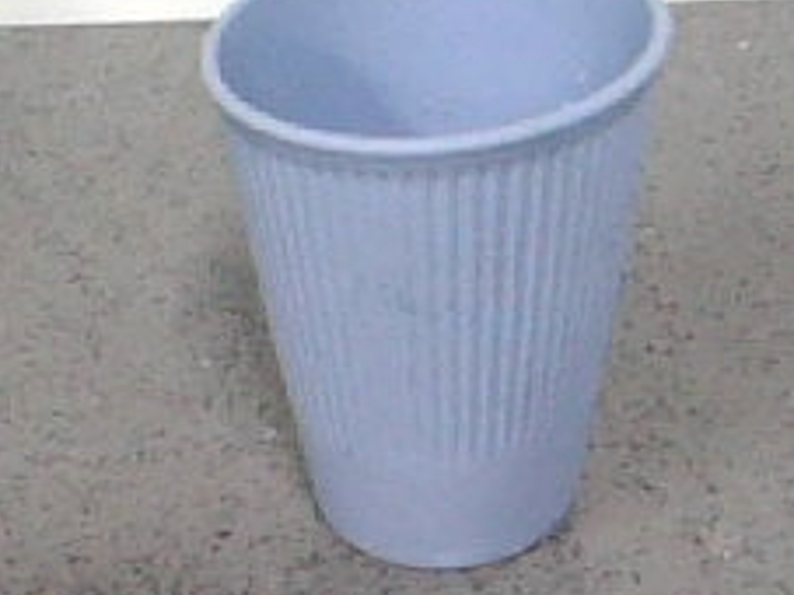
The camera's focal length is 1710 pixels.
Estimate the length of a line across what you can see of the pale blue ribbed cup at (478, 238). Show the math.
Real size ≈ 6.7 cm
Edge pixels: (265, 295), (634, 198)
Size in the image = √((634 - 265)² + (295 - 198)²) = 382 px
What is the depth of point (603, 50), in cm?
31.6
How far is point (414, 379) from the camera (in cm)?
31.2
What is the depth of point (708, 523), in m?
0.35
